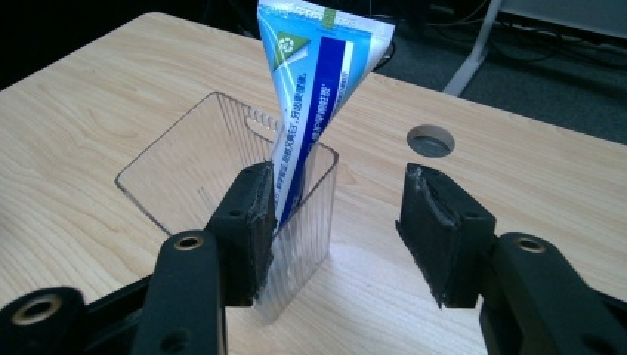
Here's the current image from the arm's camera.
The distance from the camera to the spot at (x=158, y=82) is 440 mm.
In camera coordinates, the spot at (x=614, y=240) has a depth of 260 mm.
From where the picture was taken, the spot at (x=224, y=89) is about 420 mm away.
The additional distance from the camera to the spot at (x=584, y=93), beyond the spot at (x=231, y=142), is 1051 mm.
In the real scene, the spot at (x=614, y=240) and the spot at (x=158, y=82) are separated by 524 mm, point to point.
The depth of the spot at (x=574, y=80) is 1359 mm.
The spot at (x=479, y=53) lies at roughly 1401 mm from the camera.
